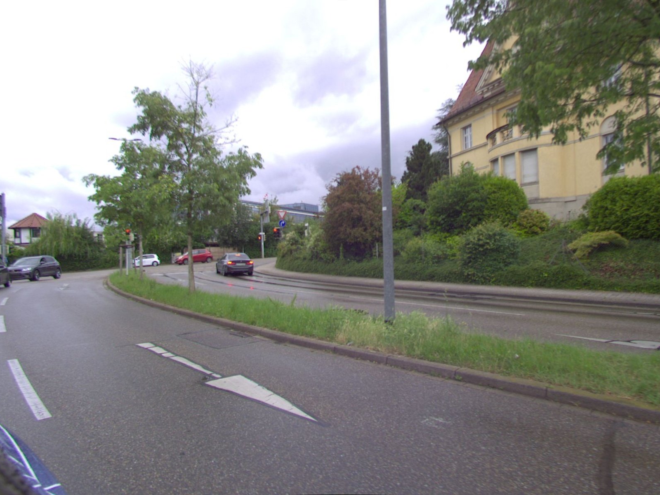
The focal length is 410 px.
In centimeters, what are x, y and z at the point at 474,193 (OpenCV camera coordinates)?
(678, -244, 1901)

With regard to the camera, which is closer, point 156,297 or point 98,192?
point 156,297

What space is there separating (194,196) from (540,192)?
17952 millimetres

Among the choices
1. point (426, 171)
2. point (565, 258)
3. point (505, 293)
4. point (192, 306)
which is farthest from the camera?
point (426, 171)

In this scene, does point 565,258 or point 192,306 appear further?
point 565,258

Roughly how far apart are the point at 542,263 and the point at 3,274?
2434 centimetres

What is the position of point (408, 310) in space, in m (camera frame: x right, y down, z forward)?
(1.98, 1.54, 10.29)

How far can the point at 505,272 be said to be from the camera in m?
15.3

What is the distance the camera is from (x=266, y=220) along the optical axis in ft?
181

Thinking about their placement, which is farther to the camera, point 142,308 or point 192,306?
point 142,308

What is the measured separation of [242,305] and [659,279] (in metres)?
12.3

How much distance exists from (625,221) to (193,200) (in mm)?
14837

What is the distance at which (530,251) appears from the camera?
650 inches

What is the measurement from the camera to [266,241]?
5890 centimetres

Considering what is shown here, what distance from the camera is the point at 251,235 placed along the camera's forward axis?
57.7m

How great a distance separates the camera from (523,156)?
2237 centimetres

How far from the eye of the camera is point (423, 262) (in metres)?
18.7

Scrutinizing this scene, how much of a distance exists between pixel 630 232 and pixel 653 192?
1.49 metres

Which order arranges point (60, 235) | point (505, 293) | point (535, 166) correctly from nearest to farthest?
point (505, 293)
point (535, 166)
point (60, 235)

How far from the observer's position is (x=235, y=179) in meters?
11.7

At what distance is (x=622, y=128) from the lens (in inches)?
208

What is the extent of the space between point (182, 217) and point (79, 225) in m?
50.4

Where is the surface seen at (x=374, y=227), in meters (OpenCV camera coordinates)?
(2.48, -1.07, 22.79)
